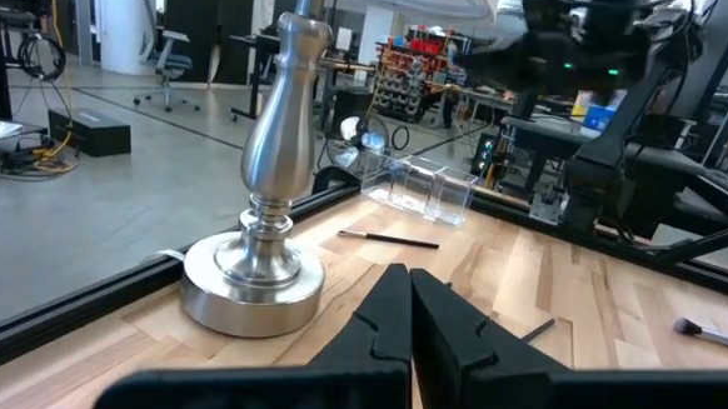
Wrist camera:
Please estimate how far the point at [532, 353] lies from the point at [120, 83]. In cm, please. Digits only.
=> 398.6
How much distance lies between the point at [607, 354] and the point at [120, 148], point to point? In cm, please. Digits only.
=> 261.7
Nearer to camera: the point at [532, 353], or the point at [607, 354]?
=> point at [532, 353]
500 centimeters — is the point at [120, 148] closer than that to the camera? Return a boolean.
=> True
how far the point at [300, 233] from the point at [238, 293]
In cm, please. Digits only.
=> 13.0
